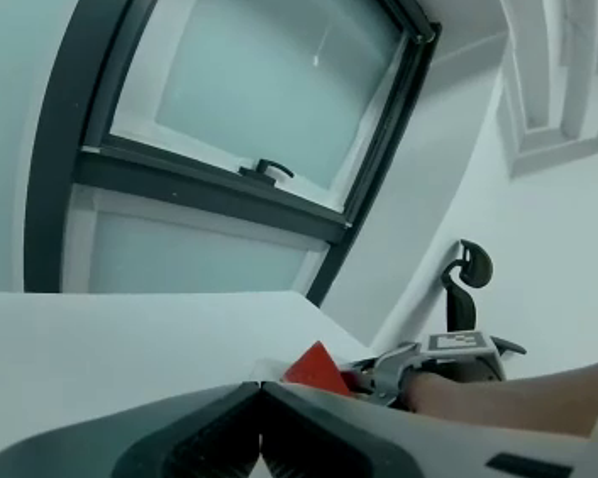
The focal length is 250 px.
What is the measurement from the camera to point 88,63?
281 millimetres

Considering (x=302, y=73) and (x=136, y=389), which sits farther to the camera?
(x=302, y=73)

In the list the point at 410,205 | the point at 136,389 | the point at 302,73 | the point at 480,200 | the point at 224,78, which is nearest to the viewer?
the point at 136,389

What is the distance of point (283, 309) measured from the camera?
0.490 m

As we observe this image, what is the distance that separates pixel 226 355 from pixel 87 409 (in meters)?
0.176

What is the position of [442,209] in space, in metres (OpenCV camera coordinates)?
(0.435, -0.091, 0.744)

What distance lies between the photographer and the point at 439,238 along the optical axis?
0.771 meters

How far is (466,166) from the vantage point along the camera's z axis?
708 mm

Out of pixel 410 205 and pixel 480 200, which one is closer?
pixel 410 205

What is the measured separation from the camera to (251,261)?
803 millimetres

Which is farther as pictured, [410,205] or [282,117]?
[410,205]

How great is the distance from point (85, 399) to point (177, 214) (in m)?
0.486

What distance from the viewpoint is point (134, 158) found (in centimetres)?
41.4

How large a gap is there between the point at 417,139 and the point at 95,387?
39.35 inches

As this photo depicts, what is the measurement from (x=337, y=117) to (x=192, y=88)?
0.451 meters

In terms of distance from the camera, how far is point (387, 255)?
84.3 centimetres

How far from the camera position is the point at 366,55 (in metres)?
0.734

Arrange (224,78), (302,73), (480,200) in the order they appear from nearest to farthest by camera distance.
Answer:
(224,78), (302,73), (480,200)

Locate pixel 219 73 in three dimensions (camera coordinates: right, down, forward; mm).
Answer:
(-168, -380, 510)

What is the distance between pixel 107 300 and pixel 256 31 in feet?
2.123

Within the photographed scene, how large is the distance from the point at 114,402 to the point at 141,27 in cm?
57.0

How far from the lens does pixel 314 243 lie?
0.939m

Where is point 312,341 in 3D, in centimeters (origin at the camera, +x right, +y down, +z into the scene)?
(2.7, 17.6, 42.3)
